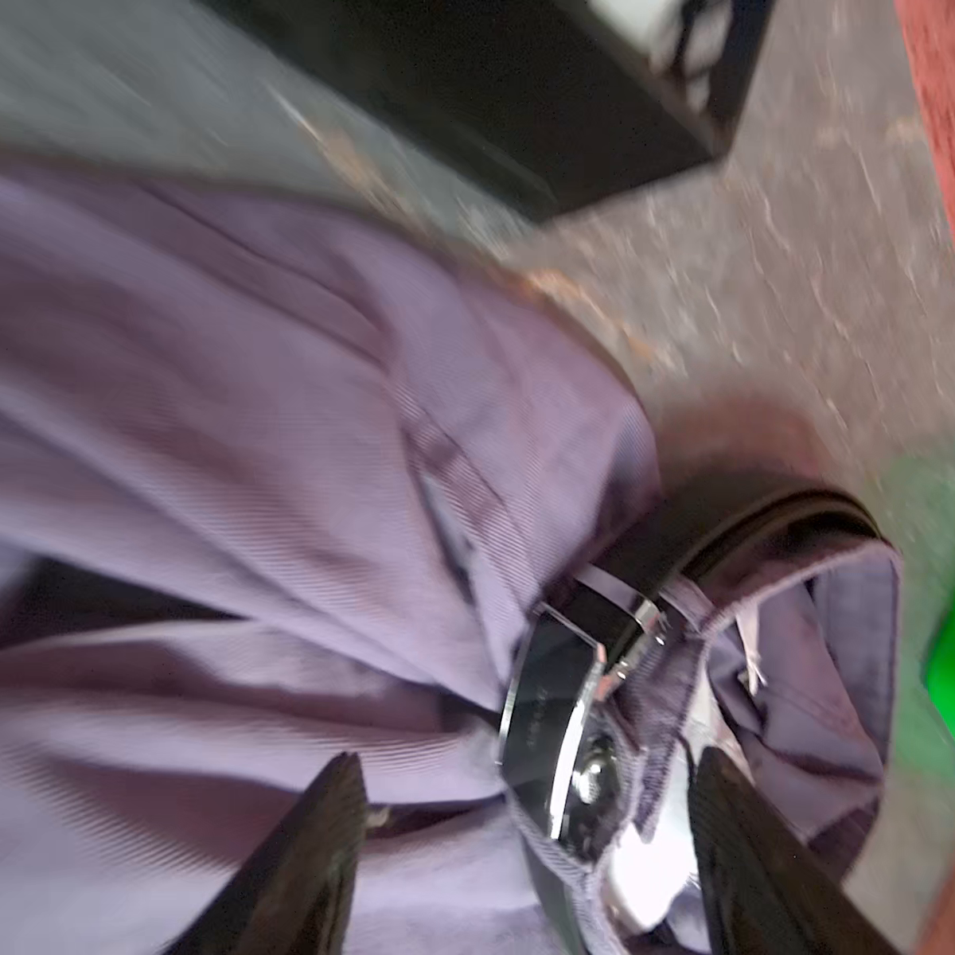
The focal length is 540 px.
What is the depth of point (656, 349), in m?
0.252
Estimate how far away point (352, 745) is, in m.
0.162
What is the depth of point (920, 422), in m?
0.399
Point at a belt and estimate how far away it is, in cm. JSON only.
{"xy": [594, 631], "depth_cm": 18.9}
